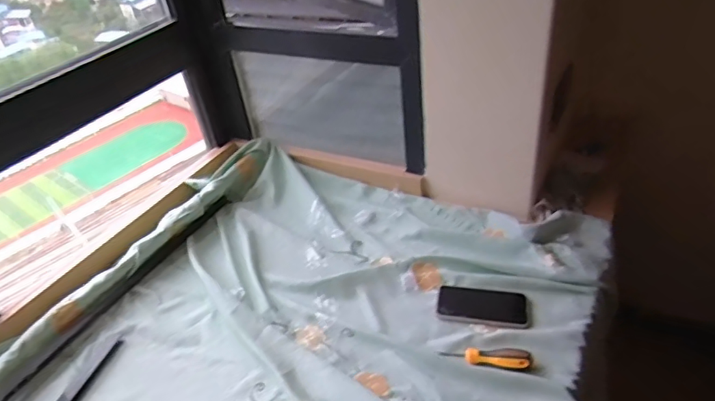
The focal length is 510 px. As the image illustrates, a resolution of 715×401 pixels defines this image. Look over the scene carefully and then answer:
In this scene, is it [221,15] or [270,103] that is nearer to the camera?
[221,15]

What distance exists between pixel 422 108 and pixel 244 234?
1.594ft

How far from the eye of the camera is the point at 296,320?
941mm

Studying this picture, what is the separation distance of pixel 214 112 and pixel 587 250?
0.964m

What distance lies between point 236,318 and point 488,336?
1.493 feet

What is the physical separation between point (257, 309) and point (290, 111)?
1187mm

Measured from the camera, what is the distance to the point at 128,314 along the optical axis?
1006 millimetres

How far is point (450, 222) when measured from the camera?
112.4 centimetres

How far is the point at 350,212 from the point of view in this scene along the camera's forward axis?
3.968 ft

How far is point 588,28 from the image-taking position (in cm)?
120.3

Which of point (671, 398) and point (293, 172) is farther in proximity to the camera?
point (671, 398)

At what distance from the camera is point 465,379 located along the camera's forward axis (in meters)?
0.812

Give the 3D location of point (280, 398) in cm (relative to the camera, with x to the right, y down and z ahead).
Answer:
(-12.7, 32.7, 83.5)

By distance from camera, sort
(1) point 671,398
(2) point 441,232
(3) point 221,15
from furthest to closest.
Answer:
(1) point 671,398, (3) point 221,15, (2) point 441,232

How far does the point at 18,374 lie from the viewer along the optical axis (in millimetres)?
894

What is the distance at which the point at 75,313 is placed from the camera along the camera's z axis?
987mm

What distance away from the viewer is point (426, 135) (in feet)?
3.716

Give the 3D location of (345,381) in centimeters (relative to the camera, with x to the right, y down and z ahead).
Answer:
(-2.0, 29.5, 82.4)

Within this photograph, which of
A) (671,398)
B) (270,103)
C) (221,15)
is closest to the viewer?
(221,15)

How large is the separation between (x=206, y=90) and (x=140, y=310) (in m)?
0.582

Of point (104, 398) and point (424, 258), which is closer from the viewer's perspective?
point (104, 398)

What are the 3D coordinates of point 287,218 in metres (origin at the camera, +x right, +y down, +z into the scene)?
(-0.162, 0.041, 1.173)

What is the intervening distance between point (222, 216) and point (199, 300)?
0.251 meters
